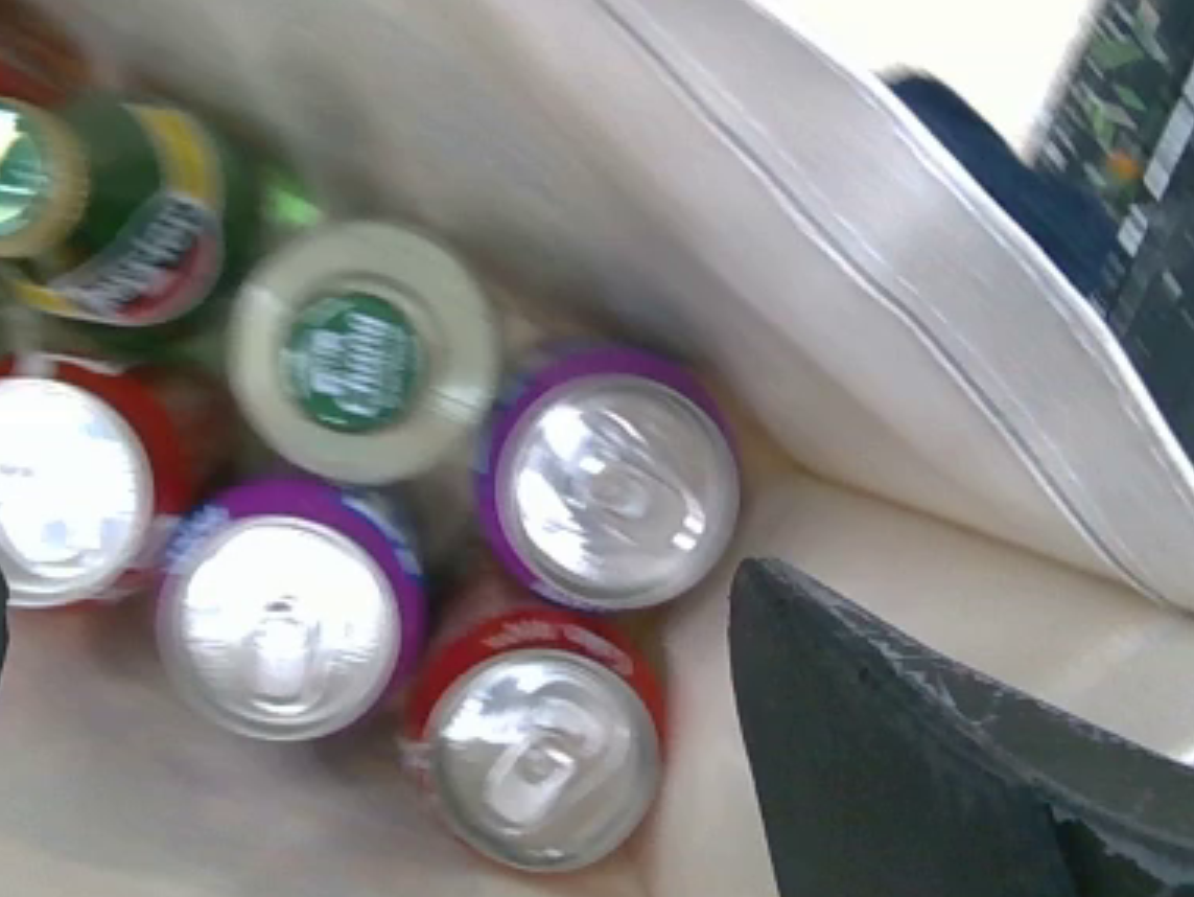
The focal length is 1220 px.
How broad is one of the beverage cans? [centimeters] Reply in plain English. -> The estimated width of one of the beverage cans is 6.1 centimeters.
